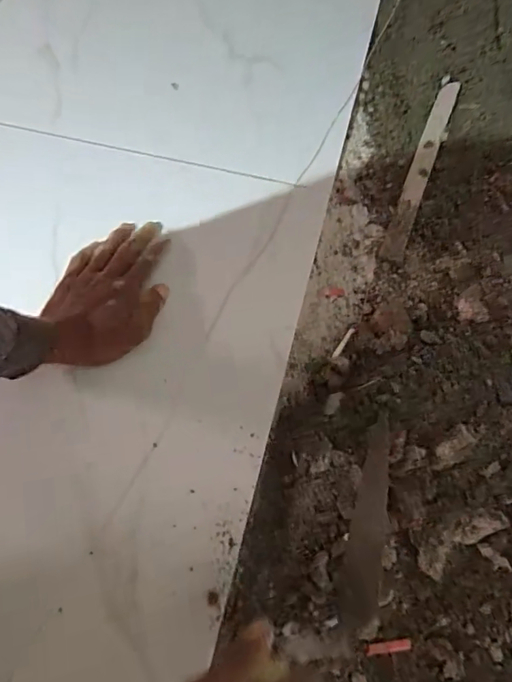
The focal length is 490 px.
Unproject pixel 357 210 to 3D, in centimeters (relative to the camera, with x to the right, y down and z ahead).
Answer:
(12.9, -16.5, 62.3)

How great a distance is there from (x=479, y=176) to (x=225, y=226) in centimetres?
35.2

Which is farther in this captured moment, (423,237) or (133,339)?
(423,237)

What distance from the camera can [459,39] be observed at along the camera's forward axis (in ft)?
2.49

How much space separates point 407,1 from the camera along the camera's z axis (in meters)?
0.78

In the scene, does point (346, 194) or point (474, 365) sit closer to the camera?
point (474, 365)

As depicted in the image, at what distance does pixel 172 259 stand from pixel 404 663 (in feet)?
1.49

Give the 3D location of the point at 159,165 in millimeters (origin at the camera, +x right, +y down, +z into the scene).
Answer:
(-126, -229, 643)

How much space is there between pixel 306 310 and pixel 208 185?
0.724 feet

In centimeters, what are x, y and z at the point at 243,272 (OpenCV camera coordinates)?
(-1.5, -7.9, 56.8)

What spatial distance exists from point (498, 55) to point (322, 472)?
68.8 centimetres

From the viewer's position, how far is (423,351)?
50.8 cm

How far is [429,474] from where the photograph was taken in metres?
0.46

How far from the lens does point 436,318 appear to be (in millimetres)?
559

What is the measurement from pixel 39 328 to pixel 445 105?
62.7 cm

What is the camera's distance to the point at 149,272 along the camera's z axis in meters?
0.54

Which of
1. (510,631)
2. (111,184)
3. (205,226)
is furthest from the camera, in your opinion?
(111,184)

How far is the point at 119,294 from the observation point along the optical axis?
0.52 metres

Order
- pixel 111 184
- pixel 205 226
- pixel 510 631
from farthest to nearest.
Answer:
pixel 111 184 → pixel 205 226 → pixel 510 631

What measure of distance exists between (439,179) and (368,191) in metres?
0.10

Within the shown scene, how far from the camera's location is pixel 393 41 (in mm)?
745

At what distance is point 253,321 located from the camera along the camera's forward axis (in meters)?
0.54

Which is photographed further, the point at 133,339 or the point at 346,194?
the point at 346,194
